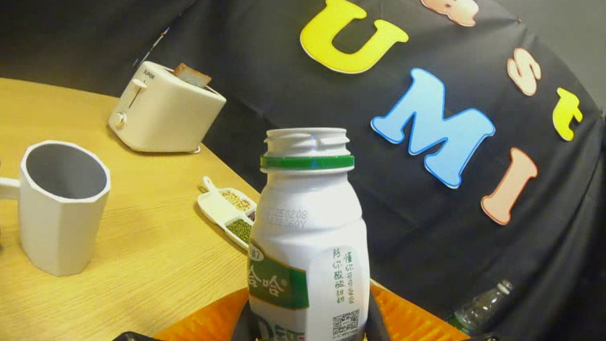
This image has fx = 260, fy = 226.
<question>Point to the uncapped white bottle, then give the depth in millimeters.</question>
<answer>(x=309, y=264), 93 millimetres</answer>
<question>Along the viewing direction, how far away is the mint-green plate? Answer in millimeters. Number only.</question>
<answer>Not in frame</answer>
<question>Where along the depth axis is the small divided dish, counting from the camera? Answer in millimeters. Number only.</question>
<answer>457</answer>
